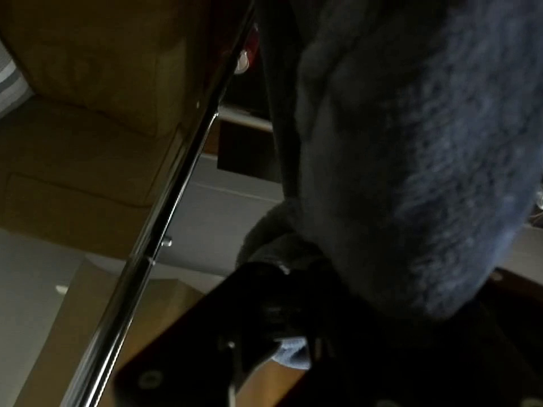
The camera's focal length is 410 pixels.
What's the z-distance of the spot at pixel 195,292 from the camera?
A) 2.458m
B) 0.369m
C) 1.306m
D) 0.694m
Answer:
C
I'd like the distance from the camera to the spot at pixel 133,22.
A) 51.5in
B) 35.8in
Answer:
B
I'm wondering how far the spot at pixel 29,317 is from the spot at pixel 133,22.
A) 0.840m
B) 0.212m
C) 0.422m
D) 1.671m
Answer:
A
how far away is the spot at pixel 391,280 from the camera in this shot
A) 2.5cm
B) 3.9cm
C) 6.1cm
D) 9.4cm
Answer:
D
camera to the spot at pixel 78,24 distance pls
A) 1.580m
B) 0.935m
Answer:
B
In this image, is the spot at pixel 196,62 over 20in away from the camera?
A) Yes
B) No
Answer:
A
